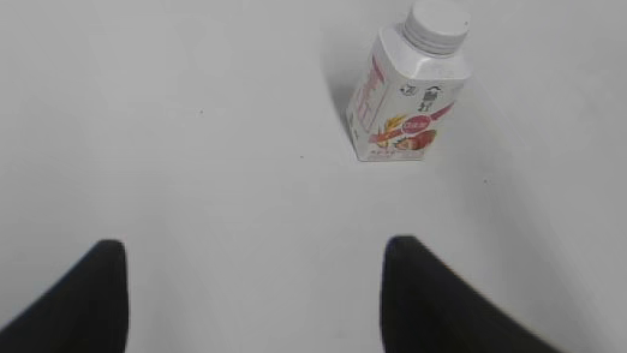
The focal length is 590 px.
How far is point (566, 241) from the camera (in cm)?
42.8
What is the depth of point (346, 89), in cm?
50.9
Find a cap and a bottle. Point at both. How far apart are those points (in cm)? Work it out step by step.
Cap: pixel (435, 24), depth ≈ 39.1 cm
Bottle: pixel (407, 99), depth ≈ 41.2 cm
Gap in the image plane ≈ 5.0 cm
Depth gap = 41.2 - 39.1 = 2.1 cm
Straight-line distance = √(gap in the image plane² + depth gap²) = √(5.0² + 2.1²) = 5.4 cm
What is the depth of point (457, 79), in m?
0.398
